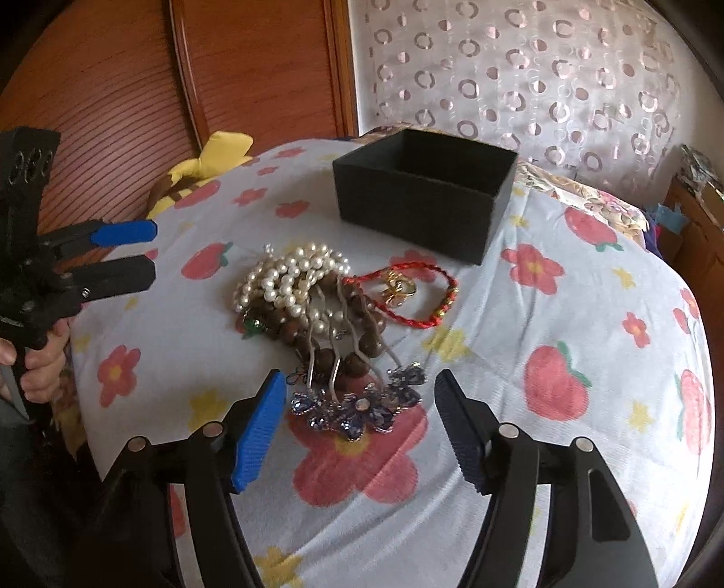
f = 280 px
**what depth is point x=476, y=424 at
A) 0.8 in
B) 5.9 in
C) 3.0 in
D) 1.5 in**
C)

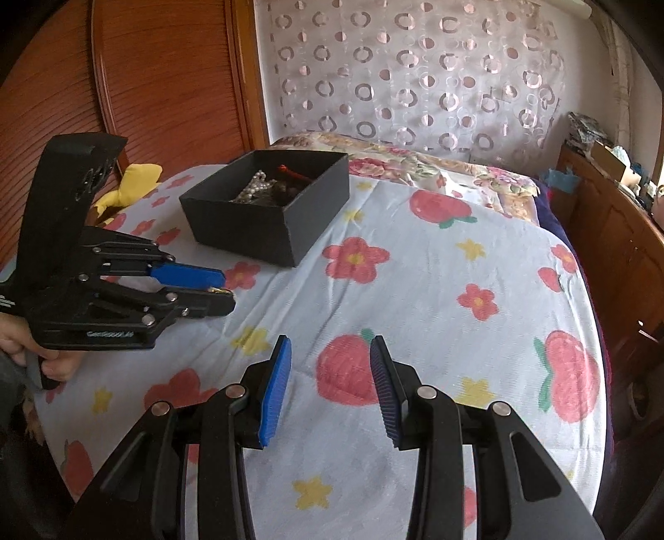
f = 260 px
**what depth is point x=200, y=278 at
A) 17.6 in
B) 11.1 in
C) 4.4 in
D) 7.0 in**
D)

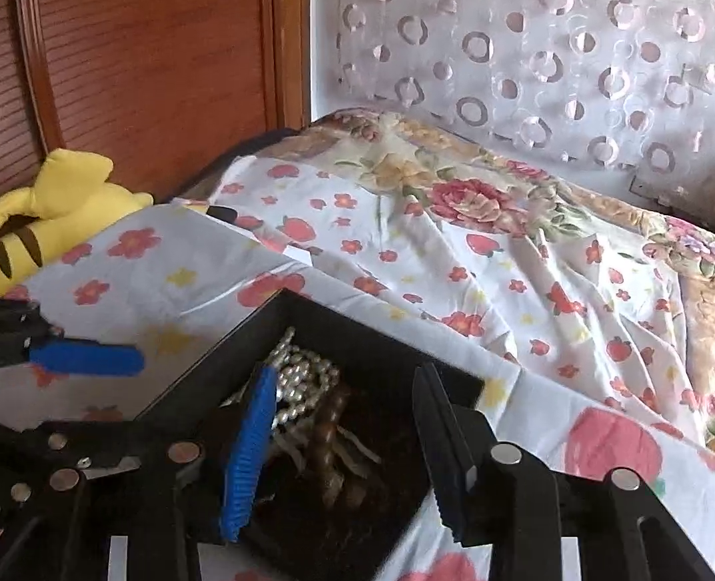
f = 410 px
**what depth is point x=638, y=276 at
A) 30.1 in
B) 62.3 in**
A)

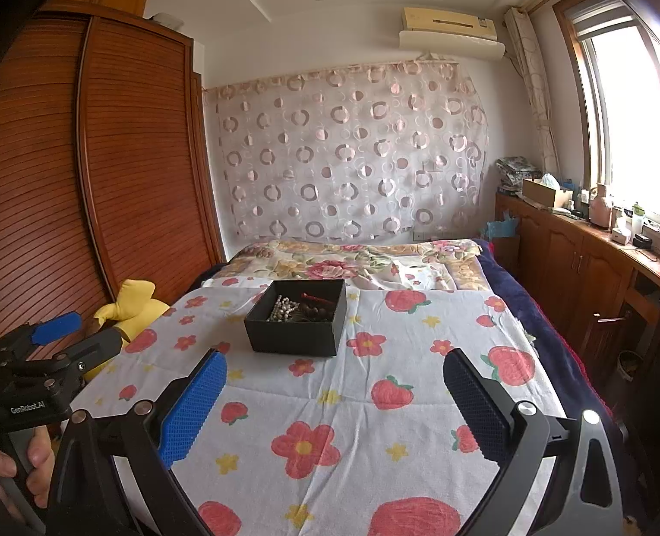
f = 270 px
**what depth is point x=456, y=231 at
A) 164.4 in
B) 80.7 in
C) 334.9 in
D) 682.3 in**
B)

